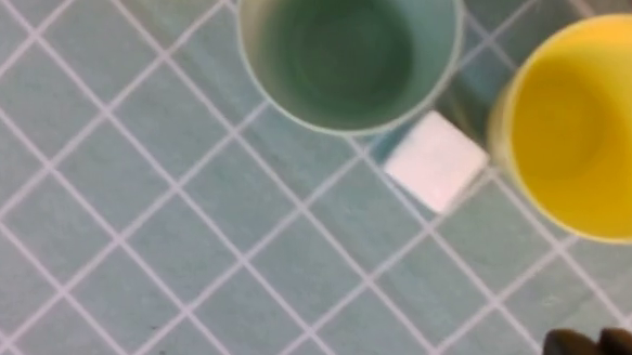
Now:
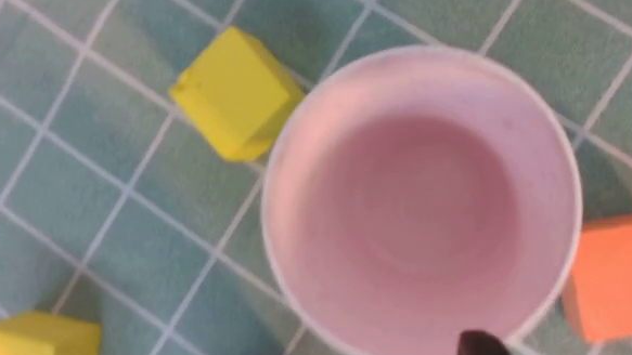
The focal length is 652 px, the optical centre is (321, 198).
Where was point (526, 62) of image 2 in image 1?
out of view
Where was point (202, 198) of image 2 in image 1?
out of view
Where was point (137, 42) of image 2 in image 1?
out of view
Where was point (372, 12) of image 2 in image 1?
out of view
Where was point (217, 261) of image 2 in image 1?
out of view
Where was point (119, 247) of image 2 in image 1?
out of view
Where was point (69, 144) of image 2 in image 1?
out of view
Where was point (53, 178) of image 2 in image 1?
out of view
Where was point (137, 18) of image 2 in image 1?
out of view
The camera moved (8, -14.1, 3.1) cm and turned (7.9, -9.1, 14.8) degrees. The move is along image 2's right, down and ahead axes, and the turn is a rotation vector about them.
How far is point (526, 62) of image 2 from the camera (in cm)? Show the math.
Same point in image 1: out of view, so can't triangulate
Depth ≈ 27.6 cm
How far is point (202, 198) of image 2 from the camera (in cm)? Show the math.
Same point in image 1: out of view, so can't triangulate
Depth ≈ 29.8 cm
